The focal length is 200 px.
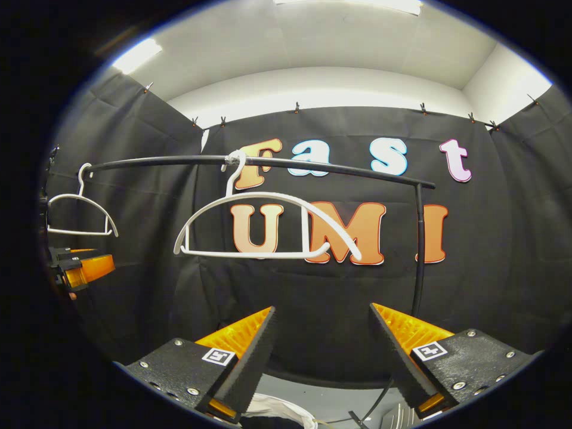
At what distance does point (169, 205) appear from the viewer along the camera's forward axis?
1.047m

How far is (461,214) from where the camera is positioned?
653mm

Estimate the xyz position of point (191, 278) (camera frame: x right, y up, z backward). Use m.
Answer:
(-0.628, -0.452, -1.059)

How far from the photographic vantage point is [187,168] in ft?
3.888

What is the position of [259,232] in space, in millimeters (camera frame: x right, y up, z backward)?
(-147, -114, -1038)

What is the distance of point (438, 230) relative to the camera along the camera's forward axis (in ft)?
2.228

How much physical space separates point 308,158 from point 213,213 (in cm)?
71.9

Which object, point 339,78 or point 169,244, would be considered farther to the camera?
point 339,78

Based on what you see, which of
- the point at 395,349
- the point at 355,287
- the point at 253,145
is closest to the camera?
the point at 395,349

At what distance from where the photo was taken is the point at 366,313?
75.3cm

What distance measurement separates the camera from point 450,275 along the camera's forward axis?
0.617m

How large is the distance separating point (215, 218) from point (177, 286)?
0.567 metres

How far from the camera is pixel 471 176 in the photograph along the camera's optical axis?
659 mm

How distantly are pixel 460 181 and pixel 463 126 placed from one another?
587 millimetres

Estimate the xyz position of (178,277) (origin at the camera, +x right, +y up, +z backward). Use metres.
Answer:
(-0.704, -0.439, -1.010)

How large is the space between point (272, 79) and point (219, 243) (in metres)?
1.816

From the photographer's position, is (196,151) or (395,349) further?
(196,151)

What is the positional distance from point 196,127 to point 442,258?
1934 millimetres

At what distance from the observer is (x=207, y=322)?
1.032m

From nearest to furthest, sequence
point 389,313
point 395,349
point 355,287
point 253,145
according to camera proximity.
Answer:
1. point 395,349
2. point 389,313
3. point 355,287
4. point 253,145

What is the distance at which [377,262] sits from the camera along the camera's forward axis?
2.458 ft

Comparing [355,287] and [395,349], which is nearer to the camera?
[395,349]

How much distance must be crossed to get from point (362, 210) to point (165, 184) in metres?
1.168
